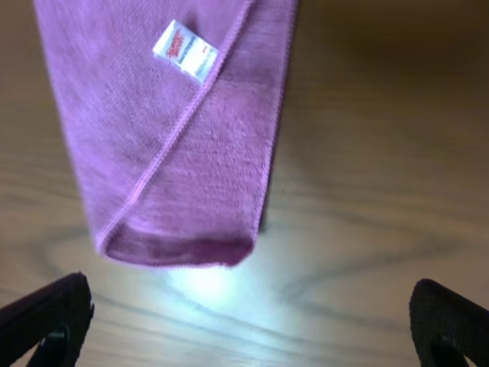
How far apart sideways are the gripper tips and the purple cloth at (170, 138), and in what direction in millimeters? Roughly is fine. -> left by 48 millimeters
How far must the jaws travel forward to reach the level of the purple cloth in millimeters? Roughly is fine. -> 123 millimeters
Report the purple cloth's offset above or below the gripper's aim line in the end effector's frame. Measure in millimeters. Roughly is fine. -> up by 12 millimeters
